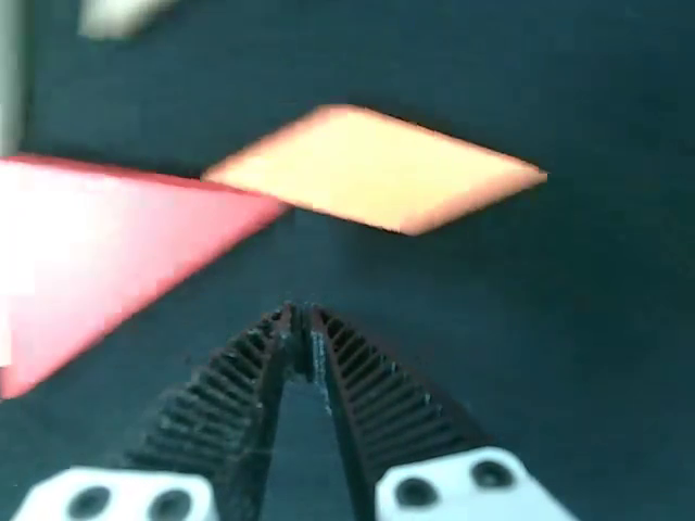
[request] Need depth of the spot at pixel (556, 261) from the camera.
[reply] 0.141 m
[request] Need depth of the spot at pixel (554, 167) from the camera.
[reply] 0.131 m
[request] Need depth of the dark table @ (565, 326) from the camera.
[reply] 0.148 m
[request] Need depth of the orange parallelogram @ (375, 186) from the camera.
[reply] 0.132 m
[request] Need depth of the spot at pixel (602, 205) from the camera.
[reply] 0.135 m
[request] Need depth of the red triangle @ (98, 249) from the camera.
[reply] 0.138 m
